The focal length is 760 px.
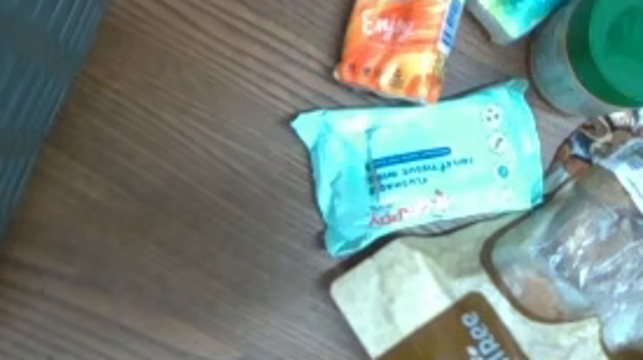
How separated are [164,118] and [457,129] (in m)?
0.154

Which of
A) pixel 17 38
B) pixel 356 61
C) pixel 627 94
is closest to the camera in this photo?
pixel 17 38

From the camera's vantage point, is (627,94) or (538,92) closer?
(627,94)

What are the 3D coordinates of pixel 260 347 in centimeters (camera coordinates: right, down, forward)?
(-3.1, 9.0, 41.5)

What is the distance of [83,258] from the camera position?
16.05 inches

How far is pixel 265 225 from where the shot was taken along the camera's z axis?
414 mm

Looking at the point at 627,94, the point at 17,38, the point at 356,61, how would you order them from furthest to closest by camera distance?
the point at 356,61, the point at 627,94, the point at 17,38

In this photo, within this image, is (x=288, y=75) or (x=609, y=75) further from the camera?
(x=288, y=75)

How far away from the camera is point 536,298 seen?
396 millimetres

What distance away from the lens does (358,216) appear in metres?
0.405

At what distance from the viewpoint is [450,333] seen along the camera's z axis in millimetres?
398

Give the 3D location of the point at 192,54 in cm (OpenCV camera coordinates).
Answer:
(-6.6, -6.6, 41.0)

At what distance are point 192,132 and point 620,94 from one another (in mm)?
218

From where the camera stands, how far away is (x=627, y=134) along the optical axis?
0.405m

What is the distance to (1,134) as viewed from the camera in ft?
0.906

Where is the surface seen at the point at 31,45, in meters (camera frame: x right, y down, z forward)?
(-0.094, -0.044, 0.264)

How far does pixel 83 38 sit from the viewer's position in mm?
342

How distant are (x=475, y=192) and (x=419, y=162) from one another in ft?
0.118

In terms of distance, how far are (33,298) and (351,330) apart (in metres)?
0.164

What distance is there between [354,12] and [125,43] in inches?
4.69

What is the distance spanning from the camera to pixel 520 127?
1.352ft

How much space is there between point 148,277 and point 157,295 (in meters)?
0.011

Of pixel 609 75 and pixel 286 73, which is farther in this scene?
pixel 286 73
